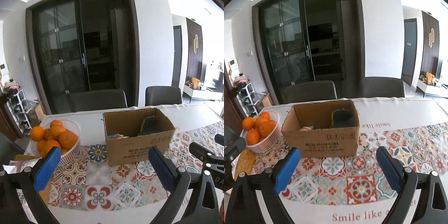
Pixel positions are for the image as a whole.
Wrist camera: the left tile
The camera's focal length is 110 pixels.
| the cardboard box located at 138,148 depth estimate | 31.9 centimeters. |
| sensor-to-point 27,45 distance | 93.6 centimeters. |
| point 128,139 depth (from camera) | 28.7 centimeters. |
